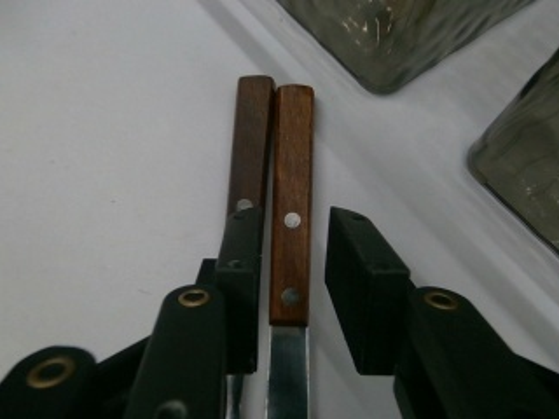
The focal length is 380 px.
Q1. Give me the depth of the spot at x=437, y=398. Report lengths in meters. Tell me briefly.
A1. In camera coordinates, the spot at x=437, y=398 has a depth of 0.052 meters.

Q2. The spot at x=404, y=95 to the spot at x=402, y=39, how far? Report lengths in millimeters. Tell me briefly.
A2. As the crow flies, the spot at x=404, y=95 to the spot at x=402, y=39 is 32 millimeters.

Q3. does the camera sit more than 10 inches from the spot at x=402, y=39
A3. No.

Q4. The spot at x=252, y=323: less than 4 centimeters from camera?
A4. No.

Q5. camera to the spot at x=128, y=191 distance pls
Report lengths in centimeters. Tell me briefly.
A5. The range from the camera to the spot at x=128, y=191 is 15.2 centimeters.

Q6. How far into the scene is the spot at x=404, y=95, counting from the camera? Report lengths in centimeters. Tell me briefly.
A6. In this image, the depth of the spot at x=404, y=95 is roughly 16.9 centimeters.

